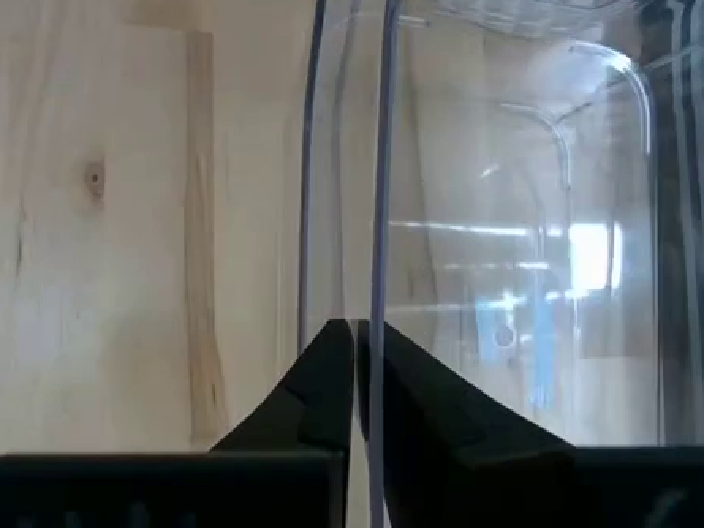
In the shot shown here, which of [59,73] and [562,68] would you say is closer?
[59,73]

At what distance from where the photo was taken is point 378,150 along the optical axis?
246 mm

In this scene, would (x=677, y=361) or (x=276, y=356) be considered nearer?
(x=276, y=356)

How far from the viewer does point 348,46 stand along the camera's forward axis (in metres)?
0.25

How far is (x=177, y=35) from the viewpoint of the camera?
0.729 feet

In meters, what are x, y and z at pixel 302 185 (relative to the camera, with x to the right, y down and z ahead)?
(-0.023, -0.036, 0.234)

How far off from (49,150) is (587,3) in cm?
27.9

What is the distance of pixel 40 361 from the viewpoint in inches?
7.69

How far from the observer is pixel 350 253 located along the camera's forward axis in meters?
0.24

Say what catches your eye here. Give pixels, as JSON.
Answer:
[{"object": "clear basket", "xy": [511, 217]}]

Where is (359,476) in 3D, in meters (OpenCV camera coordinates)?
(0.003, 0.090, 0.220)

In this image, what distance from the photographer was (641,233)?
0.29 m

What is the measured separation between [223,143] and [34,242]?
8.8 cm

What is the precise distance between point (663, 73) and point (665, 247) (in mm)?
99

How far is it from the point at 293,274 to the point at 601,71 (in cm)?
20.5

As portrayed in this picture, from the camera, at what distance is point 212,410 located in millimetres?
214

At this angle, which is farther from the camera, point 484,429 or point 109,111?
point 109,111

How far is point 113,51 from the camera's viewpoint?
21.3 centimetres
